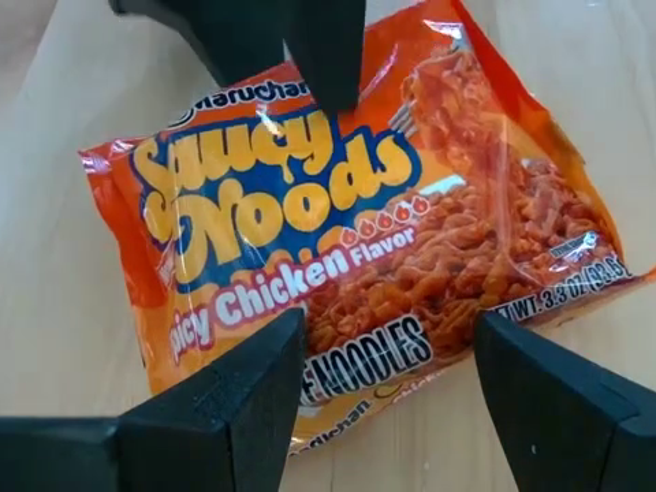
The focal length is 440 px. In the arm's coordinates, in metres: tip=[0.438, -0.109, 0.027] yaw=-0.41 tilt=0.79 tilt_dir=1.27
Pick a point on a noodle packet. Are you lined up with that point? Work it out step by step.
Noodle packet: pixel (395, 216)
Going straight down, the gripper lands at: (387, 327)
Gap right in the picture ≈ 0.004 m
Gap up in the picture ≈ 0.027 m
Picture right, in the arm's axes = (cos(yaw), sin(yaw)) = (cos(-0.41), sin(-0.41)) = (0.917, -0.399)
Picture up, in the arm's axes = (-sin(yaw), cos(yaw)) = (0.399, 0.917)
Move = gap right · picture right + gap up · picture up = 0.004 · (0.917, -0.399) + 0.027 · (0.399, 0.917) = (0.014, 0.023) m
Goal = tip + move = (0.438, -0.109) + (0.014, 0.023) = (0.452, -0.086) m
Length of the move = √(0.014² + 0.023²) = 0.027 m
Lined up (within 0.02 m)? 0.027 ≥ 0.02, so no
